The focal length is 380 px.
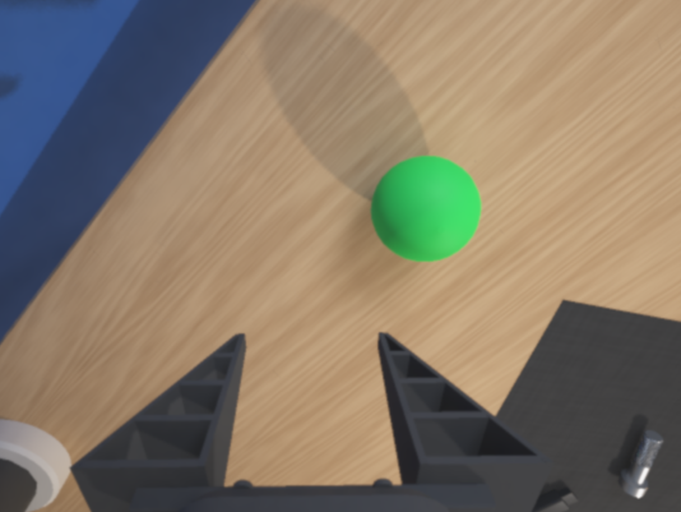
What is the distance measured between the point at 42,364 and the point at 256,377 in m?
0.157

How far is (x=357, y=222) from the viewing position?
0.238m

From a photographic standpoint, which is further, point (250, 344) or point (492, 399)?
point (492, 399)

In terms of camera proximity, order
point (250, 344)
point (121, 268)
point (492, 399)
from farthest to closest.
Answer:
point (492, 399) > point (250, 344) > point (121, 268)

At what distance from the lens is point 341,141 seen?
8.43 inches

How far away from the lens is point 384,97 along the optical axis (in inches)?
8.10

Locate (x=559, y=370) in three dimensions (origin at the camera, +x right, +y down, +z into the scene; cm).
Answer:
(16.8, 8.8, 30.9)

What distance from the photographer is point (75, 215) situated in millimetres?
422

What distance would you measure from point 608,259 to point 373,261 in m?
0.158

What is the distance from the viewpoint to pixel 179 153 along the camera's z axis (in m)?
0.209

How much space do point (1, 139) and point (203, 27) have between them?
0.216 meters

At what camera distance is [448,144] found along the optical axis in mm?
221

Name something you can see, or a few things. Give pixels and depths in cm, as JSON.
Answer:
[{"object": "ball", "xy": [426, 208], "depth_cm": 17.9}, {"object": "plug", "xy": [551, 504], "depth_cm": 37.0}, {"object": "bolt", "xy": [640, 465], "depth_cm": 34.9}]

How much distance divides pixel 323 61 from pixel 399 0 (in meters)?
0.047

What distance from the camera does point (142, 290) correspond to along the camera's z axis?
246 millimetres

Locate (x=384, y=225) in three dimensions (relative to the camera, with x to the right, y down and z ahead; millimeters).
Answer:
(22, -16, 193)

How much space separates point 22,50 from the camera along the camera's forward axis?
14.3 cm
